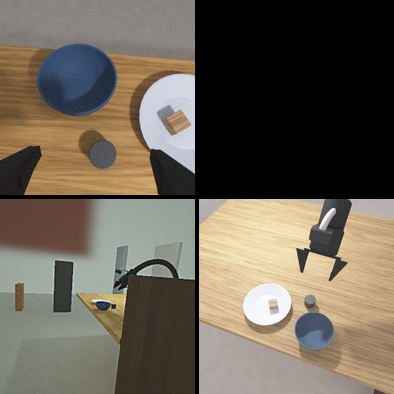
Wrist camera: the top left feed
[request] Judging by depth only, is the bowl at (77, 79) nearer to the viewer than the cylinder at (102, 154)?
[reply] No
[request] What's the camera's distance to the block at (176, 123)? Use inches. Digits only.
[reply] 9.2
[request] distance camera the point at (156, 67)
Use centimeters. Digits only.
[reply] 29.6
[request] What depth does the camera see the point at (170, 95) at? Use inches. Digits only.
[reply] 10.6
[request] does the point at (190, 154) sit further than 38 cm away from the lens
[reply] No
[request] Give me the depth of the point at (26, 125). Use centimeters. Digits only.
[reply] 26.6
